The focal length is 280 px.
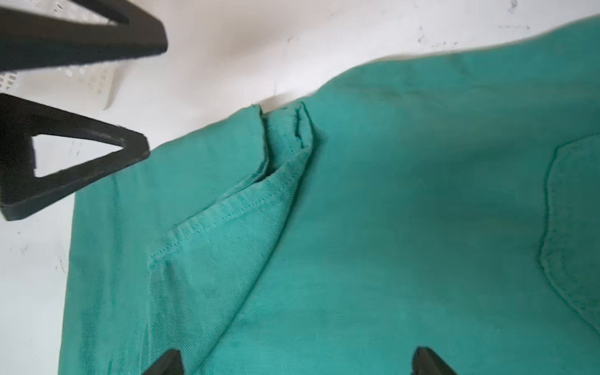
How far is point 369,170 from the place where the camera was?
0.200 meters

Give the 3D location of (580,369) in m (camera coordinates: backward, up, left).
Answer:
(-0.130, -0.081, -0.132)

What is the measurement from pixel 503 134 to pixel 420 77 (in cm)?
6.3

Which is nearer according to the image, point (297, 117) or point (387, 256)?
point (387, 256)

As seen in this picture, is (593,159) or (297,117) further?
(297,117)

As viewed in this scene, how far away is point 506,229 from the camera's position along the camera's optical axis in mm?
160

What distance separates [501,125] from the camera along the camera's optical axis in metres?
0.172

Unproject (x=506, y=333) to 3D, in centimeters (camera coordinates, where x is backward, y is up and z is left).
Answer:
(-14.7, -7.3, -10.9)

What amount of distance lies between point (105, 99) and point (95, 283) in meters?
0.243

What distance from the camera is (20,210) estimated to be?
0.168 meters

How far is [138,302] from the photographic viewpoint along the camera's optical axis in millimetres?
280

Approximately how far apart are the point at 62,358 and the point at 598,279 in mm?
484

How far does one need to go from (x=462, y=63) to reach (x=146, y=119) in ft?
1.119

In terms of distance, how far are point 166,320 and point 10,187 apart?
0.138m

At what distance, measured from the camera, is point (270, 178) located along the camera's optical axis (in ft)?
0.682

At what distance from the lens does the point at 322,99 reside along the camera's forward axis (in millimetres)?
208

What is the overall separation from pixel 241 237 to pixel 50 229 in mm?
363

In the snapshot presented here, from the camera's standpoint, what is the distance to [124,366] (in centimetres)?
27.0

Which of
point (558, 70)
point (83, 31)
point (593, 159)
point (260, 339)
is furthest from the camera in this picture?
point (260, 339)

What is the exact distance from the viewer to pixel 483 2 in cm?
21.0

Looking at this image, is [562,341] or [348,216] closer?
[562,341]

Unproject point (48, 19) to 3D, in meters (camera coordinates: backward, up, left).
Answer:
(-0.118, 0.064, 0.103)

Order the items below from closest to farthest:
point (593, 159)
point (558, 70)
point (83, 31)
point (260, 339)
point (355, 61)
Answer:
1. point (83, 31)
2. point (593, 159)
3. point (558, 70)
4. point (260, 339)
5. point (355, 61)
